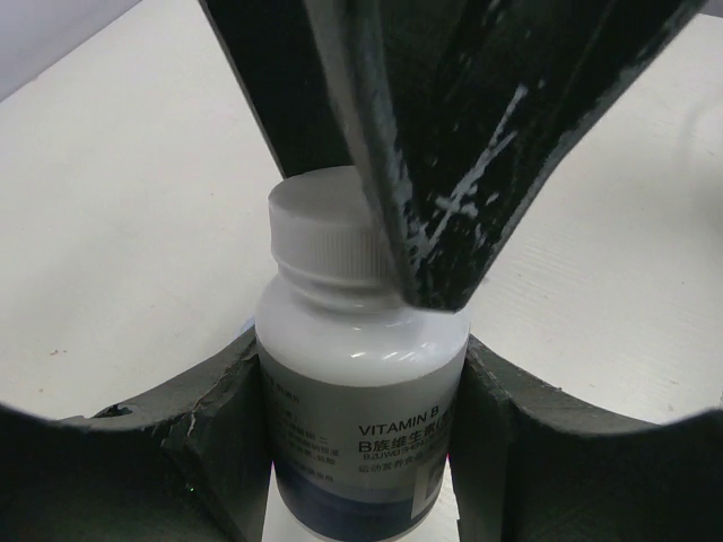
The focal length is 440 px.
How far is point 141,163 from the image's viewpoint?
1.339 feet

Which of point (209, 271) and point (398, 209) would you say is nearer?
point (398, 209)

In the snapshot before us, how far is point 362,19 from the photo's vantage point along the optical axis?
0.138ft

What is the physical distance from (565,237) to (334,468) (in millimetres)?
298

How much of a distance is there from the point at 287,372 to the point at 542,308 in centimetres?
26.2

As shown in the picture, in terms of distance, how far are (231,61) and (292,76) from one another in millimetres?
12

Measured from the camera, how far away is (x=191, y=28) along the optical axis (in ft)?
1.69

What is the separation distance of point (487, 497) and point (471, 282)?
1.87 inches

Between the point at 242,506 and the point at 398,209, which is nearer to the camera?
the point at 398,209

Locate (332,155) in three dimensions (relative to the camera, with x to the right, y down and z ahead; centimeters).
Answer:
(-0.7, -2.8, 10.4)

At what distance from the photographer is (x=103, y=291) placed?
1.118 feet

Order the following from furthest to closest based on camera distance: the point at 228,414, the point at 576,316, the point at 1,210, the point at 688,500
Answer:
the point at 1,210 > the point at 576,316 > the point at 228,414 > the point at 688,500

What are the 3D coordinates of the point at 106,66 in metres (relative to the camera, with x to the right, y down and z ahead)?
(-0.286, -0.234, 0.490)

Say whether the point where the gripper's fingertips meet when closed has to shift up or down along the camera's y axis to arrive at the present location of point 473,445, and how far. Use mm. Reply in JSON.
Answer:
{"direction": "down", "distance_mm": 20}

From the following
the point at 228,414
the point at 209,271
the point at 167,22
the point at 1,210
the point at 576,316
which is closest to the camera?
the point at 228,414

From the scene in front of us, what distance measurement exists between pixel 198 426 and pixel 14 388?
0.32m

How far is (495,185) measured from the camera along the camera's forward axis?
62mm

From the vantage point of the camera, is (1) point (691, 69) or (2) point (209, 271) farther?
(1) point (691, 69)

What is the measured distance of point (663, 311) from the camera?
0.30 meters

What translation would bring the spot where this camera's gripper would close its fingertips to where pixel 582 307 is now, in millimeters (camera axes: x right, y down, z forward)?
(154, 5, 159)

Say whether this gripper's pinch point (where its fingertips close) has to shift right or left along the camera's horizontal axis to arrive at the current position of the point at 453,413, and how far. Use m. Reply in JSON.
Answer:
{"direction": "right", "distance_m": 0.023}

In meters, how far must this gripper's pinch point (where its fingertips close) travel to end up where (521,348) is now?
0.18

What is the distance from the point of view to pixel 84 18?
0.53 meters

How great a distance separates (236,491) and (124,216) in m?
0.35

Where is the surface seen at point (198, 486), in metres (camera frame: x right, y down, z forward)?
(-0.027, 0.034, 0.072)

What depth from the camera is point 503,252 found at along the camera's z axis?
0.33 m

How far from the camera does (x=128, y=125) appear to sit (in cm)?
43.6
